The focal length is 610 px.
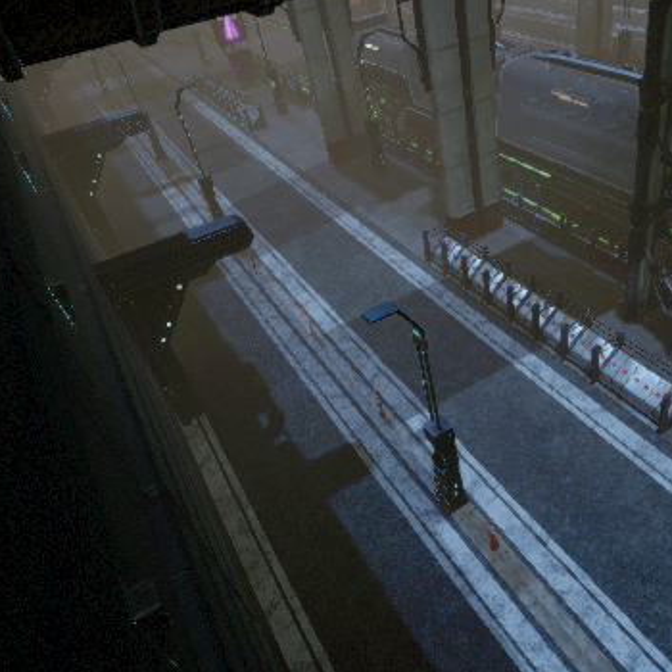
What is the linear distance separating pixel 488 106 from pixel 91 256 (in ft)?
41.8

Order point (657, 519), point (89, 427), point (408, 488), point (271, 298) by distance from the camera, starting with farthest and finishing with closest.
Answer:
point (271, 298) → point (408, 488) → point (657, 519) → point (89, 427)

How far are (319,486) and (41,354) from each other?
10.6m

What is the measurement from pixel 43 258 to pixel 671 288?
1365cm

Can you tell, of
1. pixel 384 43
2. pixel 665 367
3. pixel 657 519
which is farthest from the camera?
pixel 384 43

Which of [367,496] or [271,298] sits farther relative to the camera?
[271,298]

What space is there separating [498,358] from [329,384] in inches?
193

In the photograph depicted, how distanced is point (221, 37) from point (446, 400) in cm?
3503

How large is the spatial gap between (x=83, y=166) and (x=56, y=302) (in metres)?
18.3

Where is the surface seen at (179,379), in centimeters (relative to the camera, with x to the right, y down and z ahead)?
(-403, 122, 1739)

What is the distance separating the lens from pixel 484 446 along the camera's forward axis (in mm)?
14586

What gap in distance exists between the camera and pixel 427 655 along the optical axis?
1095 cm

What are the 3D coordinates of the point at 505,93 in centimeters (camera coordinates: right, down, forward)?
(655, -920, 2333)

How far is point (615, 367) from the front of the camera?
14912mm

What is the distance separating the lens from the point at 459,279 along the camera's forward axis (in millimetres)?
20386

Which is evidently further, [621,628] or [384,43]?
[384,43]

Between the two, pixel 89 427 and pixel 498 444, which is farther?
pixel 498 444

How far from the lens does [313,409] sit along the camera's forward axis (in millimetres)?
17179

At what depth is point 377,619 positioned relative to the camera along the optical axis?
1181cm

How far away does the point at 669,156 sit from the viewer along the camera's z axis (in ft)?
43.7

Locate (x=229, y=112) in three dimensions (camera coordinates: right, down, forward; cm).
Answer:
(-612, -1353, 4050)

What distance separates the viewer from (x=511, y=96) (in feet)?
77.2

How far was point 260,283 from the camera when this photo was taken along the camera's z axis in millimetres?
23330
